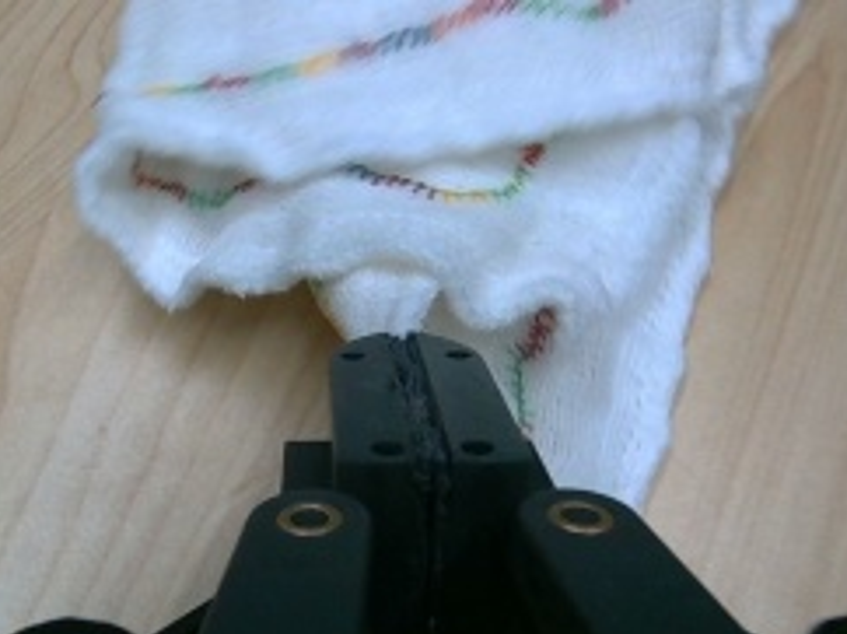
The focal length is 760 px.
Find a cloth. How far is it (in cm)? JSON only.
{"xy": [446, 159], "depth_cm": 13.0}
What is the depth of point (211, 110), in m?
0.132
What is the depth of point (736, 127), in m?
0.177
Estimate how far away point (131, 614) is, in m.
0.128
